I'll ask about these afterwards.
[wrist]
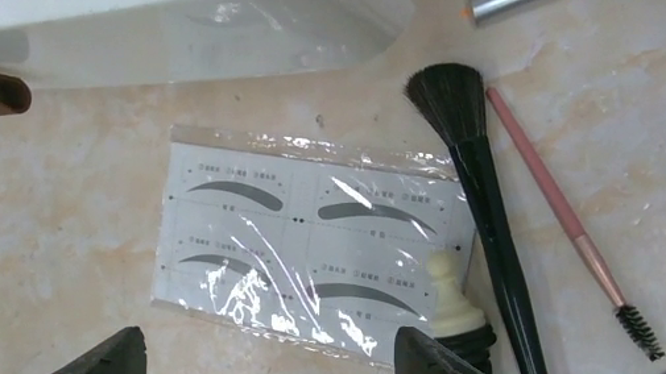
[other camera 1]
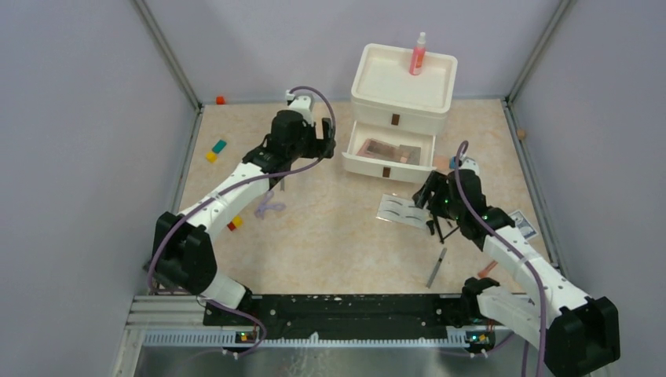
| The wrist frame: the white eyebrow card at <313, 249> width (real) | 9.3 centimetres |
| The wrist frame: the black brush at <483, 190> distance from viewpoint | 22.0 centimetres |
